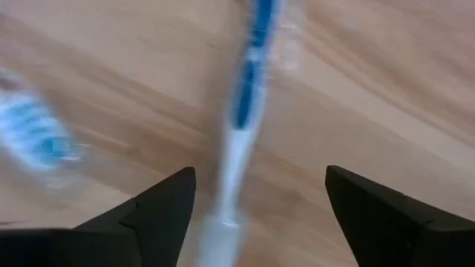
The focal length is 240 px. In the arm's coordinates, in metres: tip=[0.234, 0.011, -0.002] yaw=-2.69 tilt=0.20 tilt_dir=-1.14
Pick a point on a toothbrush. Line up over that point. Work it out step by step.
Toothbrush: pixel (220, 248)
Where the gripper would land: (263, 165)
Gap right in the image ≈ -0.022 m
Gap up in the image ≈ -0.044 m
Image right, in the arm's axes = (cos(yaw), sin(yaw)) = (cos(-2.69), sin(-2.69)) = (-0.900, -0.436)
Image up, in the arm's axes = (-sin(yaw), cos(yaw)) = (0.436, -0.900)
Move = gap right × image right + gap up × image up = -0.022 × (-0.900, -0.436) + (-0.044) × (0.436, -0.900) = (0.001, 0.049) m
New position = tip + move = (0.234, 0.011) + (0.001, 0.049) = (0.235, 0.060) m
Distance to move = √(0.001² + 0.049²) = 0.049 m
Lined up before moving (within 0.02 m)? 0.049 ≥ 0.02, so no
